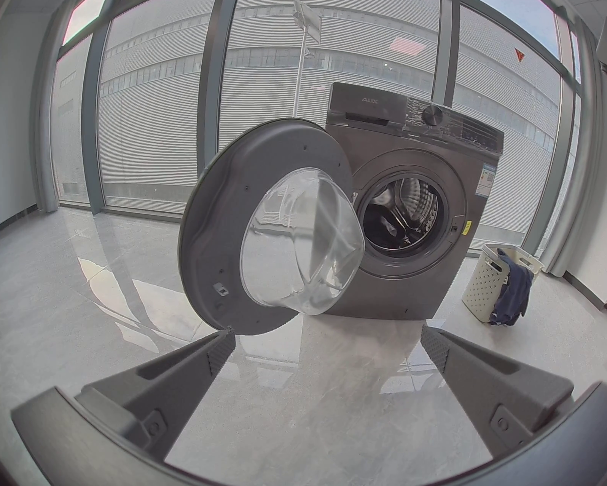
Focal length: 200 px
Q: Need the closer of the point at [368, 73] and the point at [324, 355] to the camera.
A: The point at [324, 355].
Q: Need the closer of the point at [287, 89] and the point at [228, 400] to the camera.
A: The point at [228, 400].
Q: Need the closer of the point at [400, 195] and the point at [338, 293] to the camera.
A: The point at [338, 293].
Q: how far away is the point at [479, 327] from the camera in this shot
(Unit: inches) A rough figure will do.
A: 28 inches.
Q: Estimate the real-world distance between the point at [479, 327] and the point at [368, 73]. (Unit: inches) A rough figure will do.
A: 62 inches.
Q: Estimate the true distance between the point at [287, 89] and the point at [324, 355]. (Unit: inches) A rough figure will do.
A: 56 inches.
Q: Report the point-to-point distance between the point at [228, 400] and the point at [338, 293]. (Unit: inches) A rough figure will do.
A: 18 inches.
